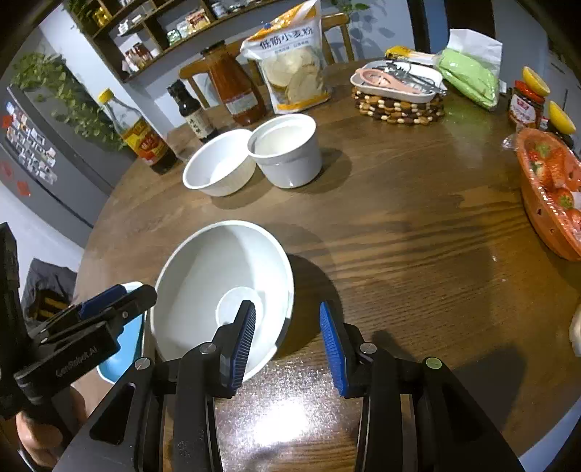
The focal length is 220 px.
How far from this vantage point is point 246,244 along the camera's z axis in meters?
0.195

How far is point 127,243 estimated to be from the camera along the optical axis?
1.157 feet

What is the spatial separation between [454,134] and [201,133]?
1.491ft

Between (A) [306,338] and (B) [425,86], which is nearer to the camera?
(A) [306,338]

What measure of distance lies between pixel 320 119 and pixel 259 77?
3.005 feet

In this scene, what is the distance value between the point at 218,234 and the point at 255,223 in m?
0.068

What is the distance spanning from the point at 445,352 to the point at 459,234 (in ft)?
0.371

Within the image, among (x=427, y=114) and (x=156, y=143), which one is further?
(x=156, y=143)

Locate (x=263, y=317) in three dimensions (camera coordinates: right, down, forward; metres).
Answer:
(-0.023, 0.064, 0.199)

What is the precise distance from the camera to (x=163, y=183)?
15.83 inches

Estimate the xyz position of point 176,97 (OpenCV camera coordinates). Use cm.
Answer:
(-21.1, -28.5, 31.2)

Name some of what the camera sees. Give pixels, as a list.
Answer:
- orange basket (552, 196)

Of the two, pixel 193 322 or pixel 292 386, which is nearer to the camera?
pixel 292 386

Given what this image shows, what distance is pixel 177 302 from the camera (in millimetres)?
198

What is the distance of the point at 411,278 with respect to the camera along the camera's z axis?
174mm

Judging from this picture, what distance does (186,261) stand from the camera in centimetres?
20.5

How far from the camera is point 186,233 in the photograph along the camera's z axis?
29.6 centimetres

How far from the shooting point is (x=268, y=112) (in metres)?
0.392
